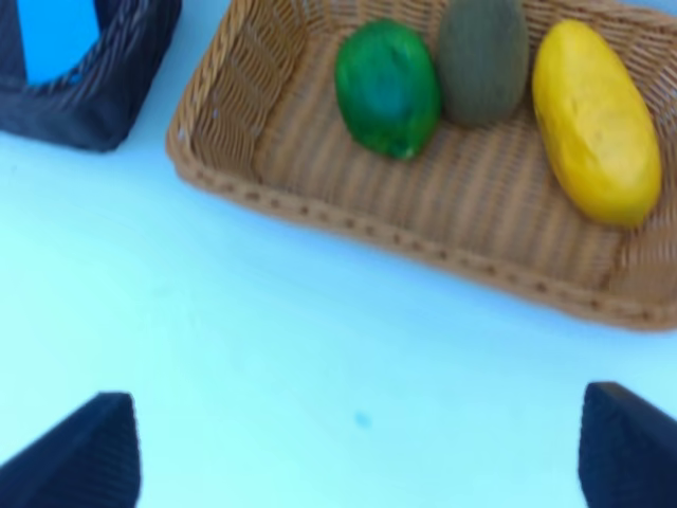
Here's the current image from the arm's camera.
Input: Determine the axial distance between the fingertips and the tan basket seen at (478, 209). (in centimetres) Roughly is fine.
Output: 30
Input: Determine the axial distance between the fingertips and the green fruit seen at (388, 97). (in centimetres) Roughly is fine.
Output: 29
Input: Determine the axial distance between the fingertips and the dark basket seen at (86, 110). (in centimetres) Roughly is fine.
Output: 29
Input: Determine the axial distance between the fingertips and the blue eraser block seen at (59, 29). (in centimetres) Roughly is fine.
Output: 35
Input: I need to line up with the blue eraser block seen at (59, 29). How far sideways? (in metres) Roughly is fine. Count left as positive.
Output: 0.17
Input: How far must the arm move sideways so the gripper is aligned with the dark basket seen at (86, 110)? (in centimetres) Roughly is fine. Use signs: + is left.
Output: 14
